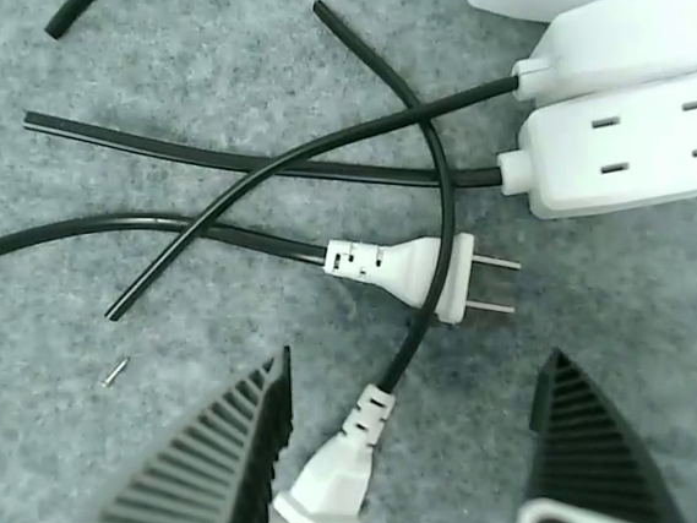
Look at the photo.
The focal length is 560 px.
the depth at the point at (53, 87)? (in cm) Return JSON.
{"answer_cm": 13.7}

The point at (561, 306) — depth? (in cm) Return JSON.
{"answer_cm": 13.5}

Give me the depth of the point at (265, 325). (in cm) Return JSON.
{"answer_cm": 13.4}

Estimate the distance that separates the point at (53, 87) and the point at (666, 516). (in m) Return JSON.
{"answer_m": 0.152}

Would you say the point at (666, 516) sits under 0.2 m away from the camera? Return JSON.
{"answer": true}

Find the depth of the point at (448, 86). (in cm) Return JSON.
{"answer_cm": 13.7}

